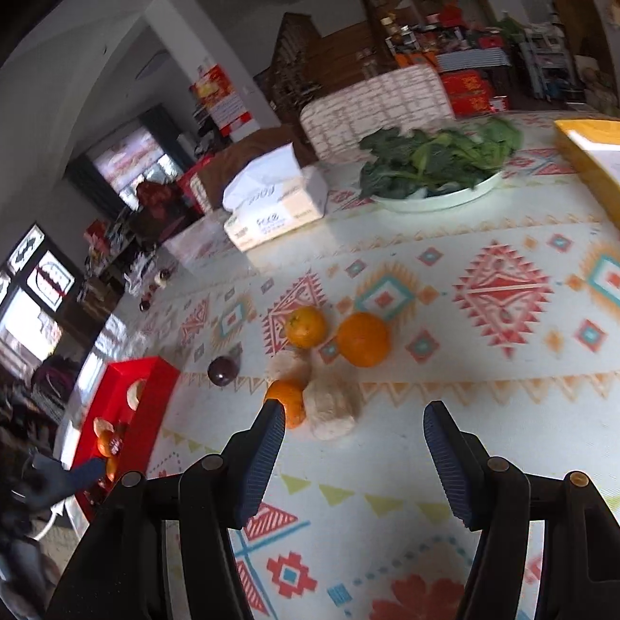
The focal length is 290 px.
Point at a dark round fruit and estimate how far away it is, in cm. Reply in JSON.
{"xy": [223, 369], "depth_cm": 23.9}
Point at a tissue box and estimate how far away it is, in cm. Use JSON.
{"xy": [300, 205], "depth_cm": 34.4}
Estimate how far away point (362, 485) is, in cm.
15.1
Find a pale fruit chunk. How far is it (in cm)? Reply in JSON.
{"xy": [329, 409], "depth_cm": 16.0}
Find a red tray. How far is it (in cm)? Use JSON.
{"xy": [109, 405], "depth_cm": 36.0}
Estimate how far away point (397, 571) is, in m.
0.112
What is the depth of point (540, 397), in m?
0.134
